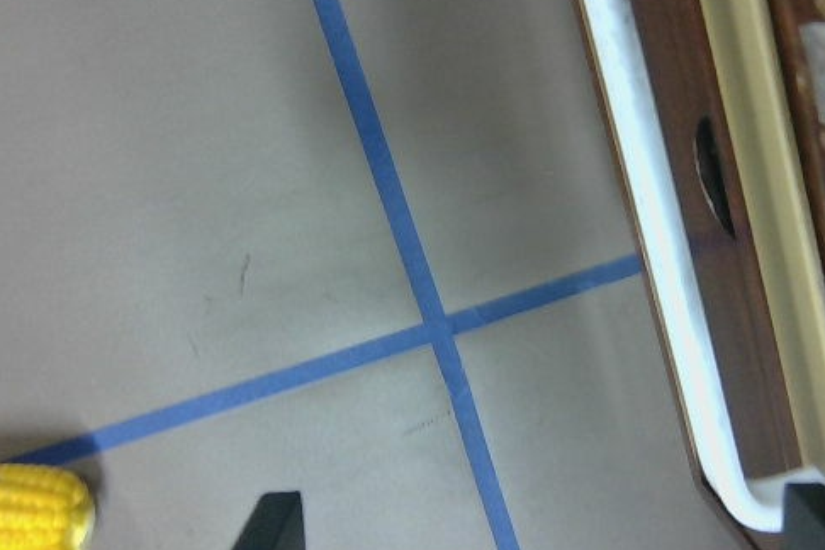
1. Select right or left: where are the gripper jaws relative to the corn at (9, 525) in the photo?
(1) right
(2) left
1
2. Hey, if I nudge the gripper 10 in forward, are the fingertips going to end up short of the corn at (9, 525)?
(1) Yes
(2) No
2
